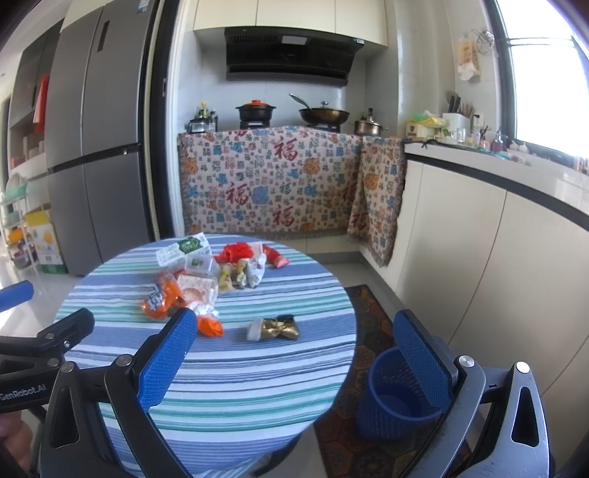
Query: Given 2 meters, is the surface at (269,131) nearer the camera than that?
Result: yes
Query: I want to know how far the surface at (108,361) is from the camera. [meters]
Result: 0.246 meters
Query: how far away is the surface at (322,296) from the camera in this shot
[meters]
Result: 0.477 meters
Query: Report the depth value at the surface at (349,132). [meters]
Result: 1.474 meters
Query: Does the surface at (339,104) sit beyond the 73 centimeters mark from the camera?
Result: yes
